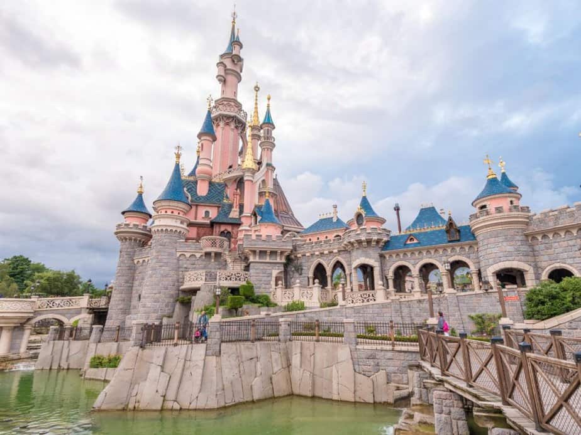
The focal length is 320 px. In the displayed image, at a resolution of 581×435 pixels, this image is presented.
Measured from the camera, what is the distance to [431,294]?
52.3 ft

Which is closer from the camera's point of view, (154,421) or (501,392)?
(501,392)

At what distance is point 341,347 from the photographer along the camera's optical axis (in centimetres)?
1376

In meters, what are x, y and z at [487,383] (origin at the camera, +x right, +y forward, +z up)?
(4.33, 6.98, -3.66)

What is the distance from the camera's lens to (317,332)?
1452cm

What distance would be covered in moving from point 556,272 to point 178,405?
21.8m

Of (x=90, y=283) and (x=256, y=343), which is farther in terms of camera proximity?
(x=90, y=283)

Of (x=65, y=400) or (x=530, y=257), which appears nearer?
(x=65, y=400)

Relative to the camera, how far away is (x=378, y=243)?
2319cm

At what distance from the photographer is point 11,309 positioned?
2377cm

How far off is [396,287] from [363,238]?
17.0 ft

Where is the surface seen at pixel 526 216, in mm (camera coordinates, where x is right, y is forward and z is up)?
(13043, 17547, 69)

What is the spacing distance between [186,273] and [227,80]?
26092 mm

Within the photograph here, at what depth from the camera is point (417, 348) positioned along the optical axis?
1282cm

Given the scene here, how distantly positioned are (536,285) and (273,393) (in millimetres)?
14024

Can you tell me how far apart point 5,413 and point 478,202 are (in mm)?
24955

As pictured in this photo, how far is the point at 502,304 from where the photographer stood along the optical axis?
540 inches

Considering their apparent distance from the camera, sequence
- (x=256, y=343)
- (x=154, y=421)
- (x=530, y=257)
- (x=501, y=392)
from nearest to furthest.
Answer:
(x=501, y=392) < (x=154, y=421) < (x=256, y=343) < (x=530, y=257)

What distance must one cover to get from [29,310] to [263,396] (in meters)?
22.1

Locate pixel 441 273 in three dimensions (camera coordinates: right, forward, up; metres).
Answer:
(10.30, 21.73, -3.87)

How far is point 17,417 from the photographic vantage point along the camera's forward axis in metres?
12.0

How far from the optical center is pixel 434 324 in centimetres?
1230

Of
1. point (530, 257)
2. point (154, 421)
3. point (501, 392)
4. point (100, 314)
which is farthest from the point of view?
point (100, 314)
